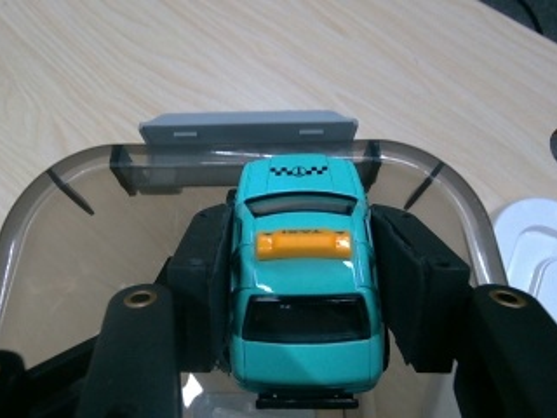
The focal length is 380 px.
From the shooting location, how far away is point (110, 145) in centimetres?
13.8

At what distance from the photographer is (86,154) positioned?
0.136 m

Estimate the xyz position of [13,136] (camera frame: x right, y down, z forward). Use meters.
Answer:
(-0.208, -0.057, 0.289)

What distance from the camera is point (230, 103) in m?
0.302

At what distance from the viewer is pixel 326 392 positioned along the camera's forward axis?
0.080 metres

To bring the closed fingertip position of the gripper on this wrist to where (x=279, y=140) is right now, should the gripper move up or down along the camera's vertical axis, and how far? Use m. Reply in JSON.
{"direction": "up", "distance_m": 0.034}

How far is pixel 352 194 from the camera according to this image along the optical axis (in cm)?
9.5

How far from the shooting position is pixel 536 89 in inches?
12.25

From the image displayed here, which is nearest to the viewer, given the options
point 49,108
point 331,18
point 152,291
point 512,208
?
point 152,291

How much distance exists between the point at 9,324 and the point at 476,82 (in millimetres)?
346

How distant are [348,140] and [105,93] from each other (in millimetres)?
245

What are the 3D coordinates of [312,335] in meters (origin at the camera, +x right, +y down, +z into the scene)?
(0.007, 0.027, 0.080)

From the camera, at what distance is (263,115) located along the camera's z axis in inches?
6.20

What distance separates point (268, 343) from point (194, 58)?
0.294m

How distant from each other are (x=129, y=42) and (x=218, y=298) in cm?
32.1

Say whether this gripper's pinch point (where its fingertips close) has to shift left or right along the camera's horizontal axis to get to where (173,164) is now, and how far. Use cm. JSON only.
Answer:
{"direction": "left", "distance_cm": 4.6}

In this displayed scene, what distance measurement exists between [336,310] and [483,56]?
0.328 metres

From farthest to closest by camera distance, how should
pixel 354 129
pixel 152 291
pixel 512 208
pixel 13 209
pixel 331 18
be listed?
1. pixel 331 18
2. pixel 512 208
3. pixel 354 129
4. pixel 13 209
5. pixel 152 291

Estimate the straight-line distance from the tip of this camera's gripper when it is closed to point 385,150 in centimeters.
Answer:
4.9

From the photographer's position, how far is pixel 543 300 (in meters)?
0.239

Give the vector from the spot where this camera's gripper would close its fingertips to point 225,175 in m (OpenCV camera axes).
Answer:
(-0.027, -0.020, 0.038)

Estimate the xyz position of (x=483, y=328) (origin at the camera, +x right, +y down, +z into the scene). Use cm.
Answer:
(3.3, 1.9, 6.2)

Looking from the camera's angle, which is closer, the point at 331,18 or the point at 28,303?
the point at 28,303

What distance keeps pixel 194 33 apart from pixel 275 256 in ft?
0.999

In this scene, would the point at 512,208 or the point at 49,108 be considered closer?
the point at 512,208

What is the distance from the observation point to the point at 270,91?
30.7 centimetres

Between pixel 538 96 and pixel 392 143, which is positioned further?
pixel 538 96
